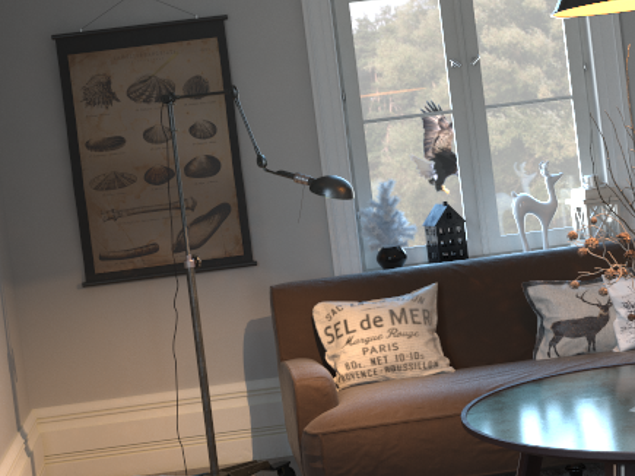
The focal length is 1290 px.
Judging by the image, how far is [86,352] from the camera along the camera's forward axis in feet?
19.1

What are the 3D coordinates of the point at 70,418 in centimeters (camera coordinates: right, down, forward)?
(-111, 81, 578)

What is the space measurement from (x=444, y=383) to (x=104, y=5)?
230 cm

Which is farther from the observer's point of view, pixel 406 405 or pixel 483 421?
pixel 406 405

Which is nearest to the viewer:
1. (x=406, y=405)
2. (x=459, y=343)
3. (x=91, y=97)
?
(x=406, y=405)

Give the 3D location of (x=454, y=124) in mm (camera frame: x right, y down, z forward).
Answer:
(627, -521, 5988)

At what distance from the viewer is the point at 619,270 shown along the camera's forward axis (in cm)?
395

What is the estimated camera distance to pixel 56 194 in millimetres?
5753

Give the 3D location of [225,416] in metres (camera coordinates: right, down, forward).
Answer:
(-0.42, 0.80, 5.85)

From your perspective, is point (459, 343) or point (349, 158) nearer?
point (459, 343)

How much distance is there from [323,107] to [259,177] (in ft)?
1.41

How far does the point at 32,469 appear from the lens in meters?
5.30

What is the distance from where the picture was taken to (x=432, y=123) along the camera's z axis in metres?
5.98

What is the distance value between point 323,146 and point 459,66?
73cm

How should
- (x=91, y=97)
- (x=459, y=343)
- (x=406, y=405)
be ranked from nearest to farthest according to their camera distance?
(x=406, y=405)
(x=459, y=343)
(x=91, y=97)

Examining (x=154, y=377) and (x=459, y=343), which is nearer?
(x=459, y=343)

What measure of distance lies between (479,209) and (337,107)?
2.66 ft

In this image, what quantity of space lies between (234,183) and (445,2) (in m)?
1.28

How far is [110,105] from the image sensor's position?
572 centimetres

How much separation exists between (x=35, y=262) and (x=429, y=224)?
1779 mm

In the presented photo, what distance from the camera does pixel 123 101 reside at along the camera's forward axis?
18.8 ft

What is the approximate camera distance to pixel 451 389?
476cm

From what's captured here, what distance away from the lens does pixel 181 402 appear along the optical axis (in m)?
5.84
